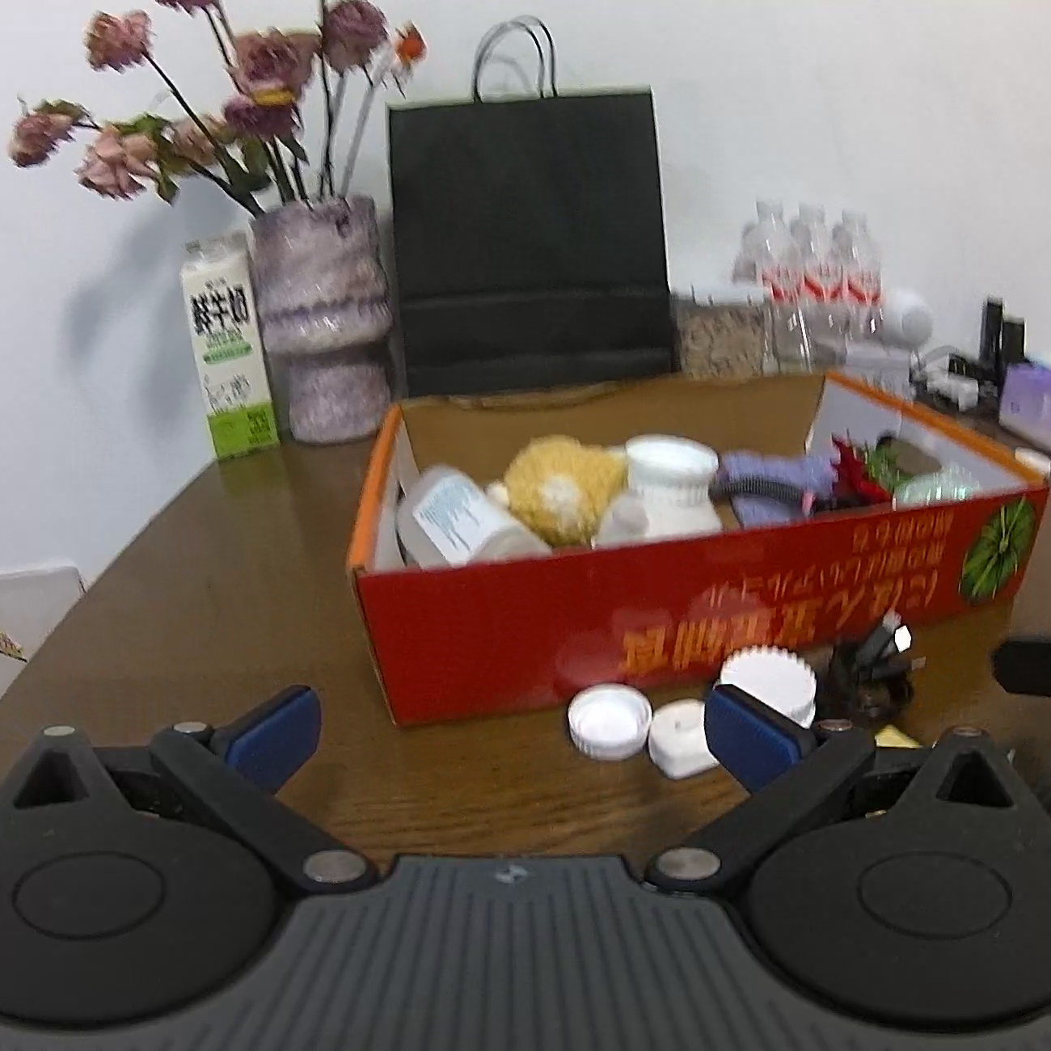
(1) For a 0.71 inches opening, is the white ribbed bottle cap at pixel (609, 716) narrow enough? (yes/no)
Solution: No.
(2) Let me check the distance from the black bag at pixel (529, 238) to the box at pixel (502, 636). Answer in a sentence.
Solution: From the black bag at pixel (529, 238) to the box at pixel (502, 636) it is 17.2 inches.
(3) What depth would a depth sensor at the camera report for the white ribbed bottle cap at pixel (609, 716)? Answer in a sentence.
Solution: Measured from the camera, the white ribbed bottle cap at pixel (609, 716) is 8.3 inches away.
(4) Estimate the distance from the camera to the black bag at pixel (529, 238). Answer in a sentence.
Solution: Looking through the camera, the black bag at pixel (529, 238) is about 20.1 inches away.
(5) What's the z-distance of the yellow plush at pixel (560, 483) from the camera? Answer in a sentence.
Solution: The distance between the camera and the yellow plush at pixel (560, 483) comes out to 11.7 inches.
